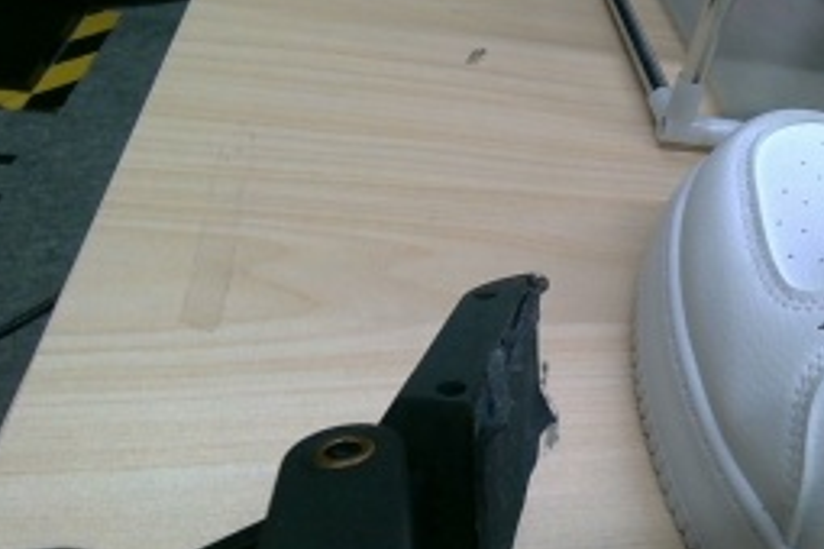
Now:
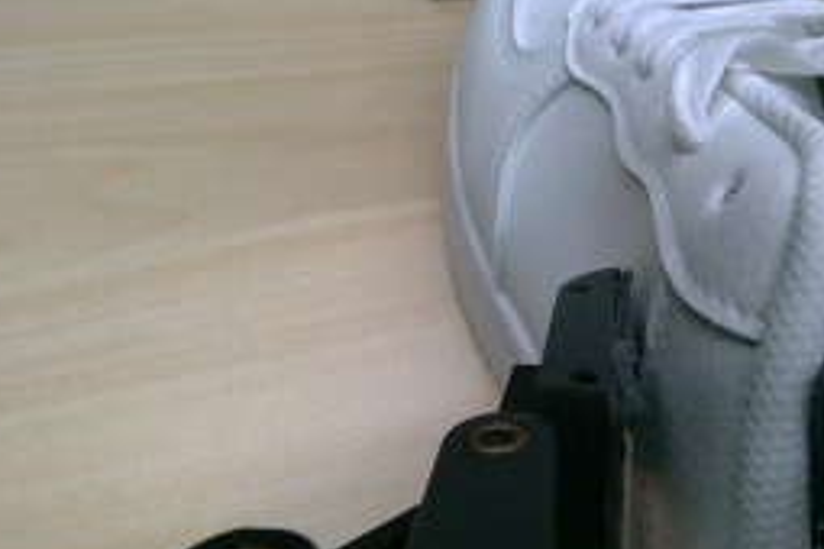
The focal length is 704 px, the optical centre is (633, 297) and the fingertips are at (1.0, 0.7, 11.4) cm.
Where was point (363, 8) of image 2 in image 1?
[602, 145]
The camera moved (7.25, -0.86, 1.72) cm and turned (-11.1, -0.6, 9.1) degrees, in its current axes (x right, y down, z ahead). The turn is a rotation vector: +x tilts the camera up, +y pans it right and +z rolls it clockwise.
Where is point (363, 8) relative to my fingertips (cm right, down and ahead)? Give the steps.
Same point in image 1: (602, 145)
Lens distortion: small
With the camera's turn undone = (602, 145) rotated by (11.1, 0.6, -9.1) degrees = (571, 2)
Parallax in x = 571 - 363 = 208 px
Pixels from centre = 571 - 633 = -62 px
Depth = (focal length * move right - pixels from centre * move ahead) / parallax = (704 * 7.25 - (-62) * 1.72) / 208 = (5104 - (-106.64)) / 208 = 5210.64 / 208 = 25.1 cm
Right of the camera: about -9.7 cm
Down from the camera: about -10.4 cm
Offset = (right, down, depth) - fingertips = (-9.7, -10.4, 25.1) - (1.0, 0.7, 11.4) = (-10.7, -11.1, 13.7) cm
Would the fingertips close on that exact spot? no
